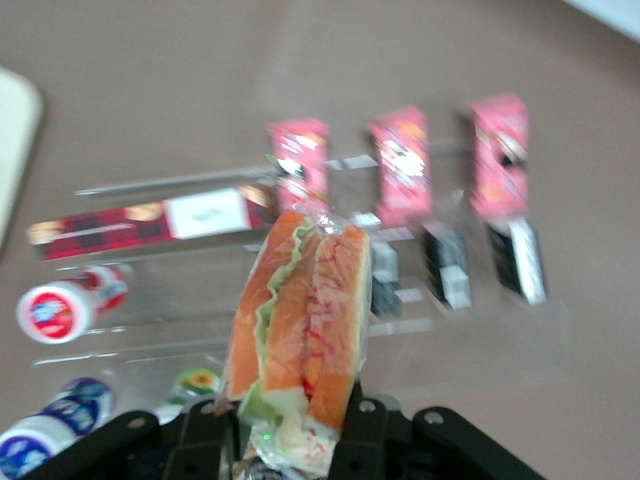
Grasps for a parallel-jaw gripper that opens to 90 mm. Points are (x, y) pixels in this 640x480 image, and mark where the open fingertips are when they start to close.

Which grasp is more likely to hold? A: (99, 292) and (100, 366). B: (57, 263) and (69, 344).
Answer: B

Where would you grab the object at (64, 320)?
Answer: [[51, 269], [94, 338]]

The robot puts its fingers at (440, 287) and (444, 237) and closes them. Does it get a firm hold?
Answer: No

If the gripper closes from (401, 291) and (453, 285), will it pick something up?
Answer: No

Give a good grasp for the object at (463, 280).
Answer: [[417, 267], [467, 257]]

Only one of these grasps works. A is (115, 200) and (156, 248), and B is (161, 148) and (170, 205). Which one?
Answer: A

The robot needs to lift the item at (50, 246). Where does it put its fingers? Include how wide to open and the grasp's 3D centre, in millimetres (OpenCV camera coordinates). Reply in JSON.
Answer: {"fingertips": [[156, 192], [168, 247]], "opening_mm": 61, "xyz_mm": [-176, -22, 417]}

